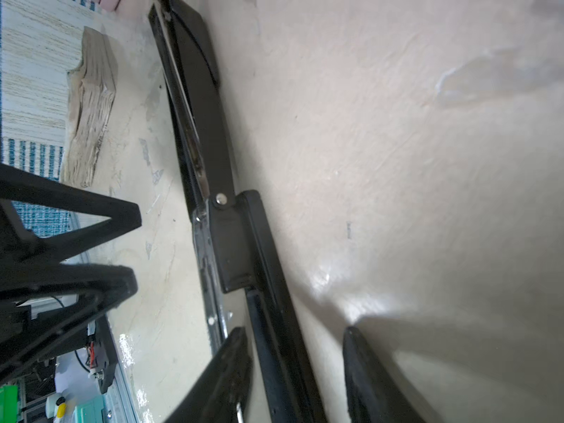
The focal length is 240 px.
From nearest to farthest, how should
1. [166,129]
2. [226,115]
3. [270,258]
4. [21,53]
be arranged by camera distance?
[270,258]
[226,115]
[166,129]
[21,53]

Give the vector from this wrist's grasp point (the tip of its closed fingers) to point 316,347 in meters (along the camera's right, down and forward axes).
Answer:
(0.012, 0.009, 0.015)

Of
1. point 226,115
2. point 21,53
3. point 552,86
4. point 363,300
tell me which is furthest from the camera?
point 21,53

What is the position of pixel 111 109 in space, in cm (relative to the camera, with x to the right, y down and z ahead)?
(-23.3, -13.2, 34.0)

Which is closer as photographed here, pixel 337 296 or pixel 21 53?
pixel 337 296

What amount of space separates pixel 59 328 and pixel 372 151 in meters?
0.148

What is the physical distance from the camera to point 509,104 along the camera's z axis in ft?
0.205

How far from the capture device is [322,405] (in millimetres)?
107

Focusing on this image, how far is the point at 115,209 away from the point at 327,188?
12.9cm

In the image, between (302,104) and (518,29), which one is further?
(302,104)

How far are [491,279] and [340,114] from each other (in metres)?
0.075

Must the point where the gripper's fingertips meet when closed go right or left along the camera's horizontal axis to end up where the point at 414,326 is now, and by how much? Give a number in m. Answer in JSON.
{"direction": "right", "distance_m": 0.042}

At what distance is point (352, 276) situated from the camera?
96mm

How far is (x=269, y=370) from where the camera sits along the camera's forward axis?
0.108 m

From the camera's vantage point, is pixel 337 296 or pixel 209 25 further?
pixel 209 25

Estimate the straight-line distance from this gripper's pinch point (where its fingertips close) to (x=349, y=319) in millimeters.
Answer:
25

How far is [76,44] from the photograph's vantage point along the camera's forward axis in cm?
46.6

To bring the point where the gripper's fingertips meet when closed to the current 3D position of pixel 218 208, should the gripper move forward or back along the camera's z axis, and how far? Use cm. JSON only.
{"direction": "forward", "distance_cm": 2.6}

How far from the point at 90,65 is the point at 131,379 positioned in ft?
1.214

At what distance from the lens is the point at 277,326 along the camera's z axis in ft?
0.372

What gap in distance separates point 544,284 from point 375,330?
0.170ft

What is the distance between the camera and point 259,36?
0.435 feet

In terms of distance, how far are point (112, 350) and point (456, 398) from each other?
0.413 metres

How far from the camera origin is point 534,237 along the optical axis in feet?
0.196

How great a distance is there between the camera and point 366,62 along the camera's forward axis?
3.57 inches

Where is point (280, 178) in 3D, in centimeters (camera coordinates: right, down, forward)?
(0.0, -1.6, 12.3)

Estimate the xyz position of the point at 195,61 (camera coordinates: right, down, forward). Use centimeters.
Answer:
(-5.2, -8.6, 14.8)
